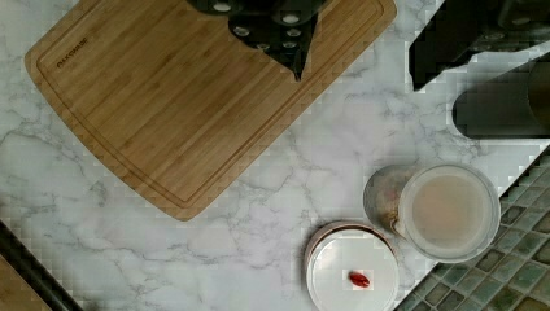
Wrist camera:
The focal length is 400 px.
**in the picture how much farther away the spot at x=206, y=204 is than the spot at x=524, y=290
[mm] Format: JSON**
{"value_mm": 131}

**Can you tell how far the spot at x=288, y=293 is from the camera in mm? Format: JSON**
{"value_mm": 533}

**Estimate depth: the spot at x=322, y=219. [mm] Format: JSON**
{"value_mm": 536}

**Distance of the spot at x=384, y=139 from the lens in mm? Format: JSON**
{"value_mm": 542}

**Estimate how far from the lens the spot at x=336, y=49 is. [mm] Format: JSON**
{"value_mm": 533}

**Tell me if the spot at x=251, y=218 is beyond 400 mm from the camera. Format: JSON**
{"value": true}

